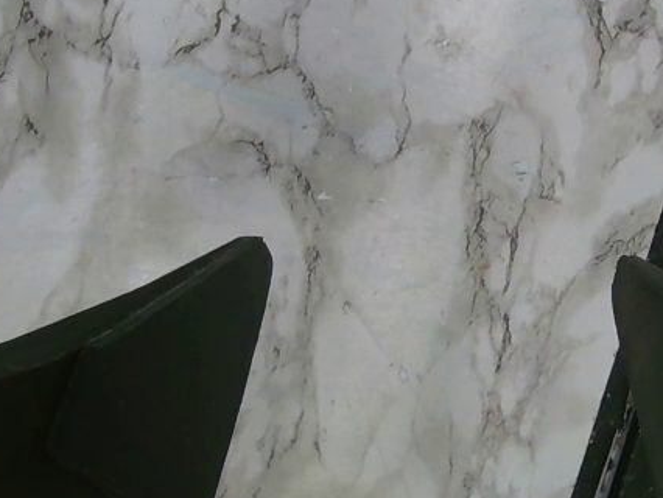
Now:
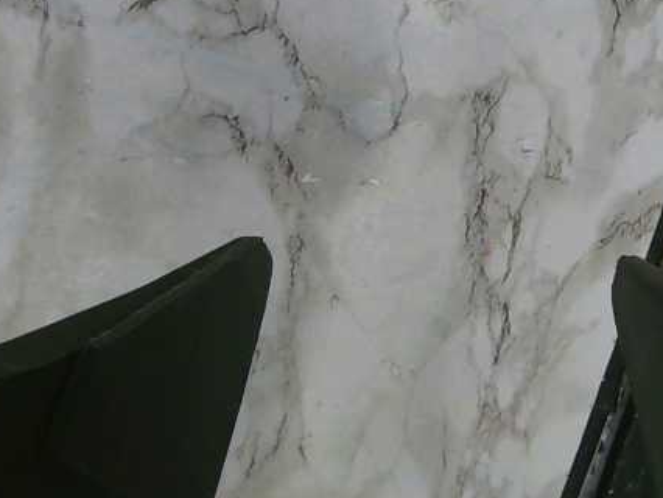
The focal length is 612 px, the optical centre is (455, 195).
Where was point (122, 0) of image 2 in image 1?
[169, 47]
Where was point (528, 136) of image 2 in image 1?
[522, 160]
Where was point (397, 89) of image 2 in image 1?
[401, 118]
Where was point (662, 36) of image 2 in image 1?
[646, 69]
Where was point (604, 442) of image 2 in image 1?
[613, 460]
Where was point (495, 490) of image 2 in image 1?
[501, 497]
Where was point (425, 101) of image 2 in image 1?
[426, 129]
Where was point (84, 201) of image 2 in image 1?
[134, 213]
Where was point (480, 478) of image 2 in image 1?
[486, 484]
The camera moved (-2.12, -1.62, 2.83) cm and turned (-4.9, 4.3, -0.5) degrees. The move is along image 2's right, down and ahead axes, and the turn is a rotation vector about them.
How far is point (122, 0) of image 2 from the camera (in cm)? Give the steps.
In image 1: (169, 47)
Lens distortion: small
Corrected for the turn = (169, 47) rotated by (4.9, -4.3, 0.5) degrees = (104, -20)
Parallax in y = -20 - 0 = -20 px
Pixels from centre = -20 - 195 = -215 px
Depth = (focal length * move down - pixels from centre * move ahead) / parallax = (612 * (-1.62) - (-215) * 2.83) / (-20) = (-991.44 - (-608.45)) / (-20) = -382.99 / (-20) = 19.1 cm
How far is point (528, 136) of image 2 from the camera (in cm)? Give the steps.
In image 1: (522, 160)
Lens distortion: small
Corrected for the turn = (522, 160) rotated by (4.9, -4.3, 0.5) degrees = (477, 108)
Parallax in x = 477 - 528 = -51 px
Pixels from centre = 477 - 455 = 22 px
Depth = (focal length * move right - pixels from centre * move ahead) / parallax = (612 * (-2.12) - 22 * 2.83) / (-51) = (-1297.44 - 62.26) / (-51) = -1359.7 / (-51) = 26.7 cm
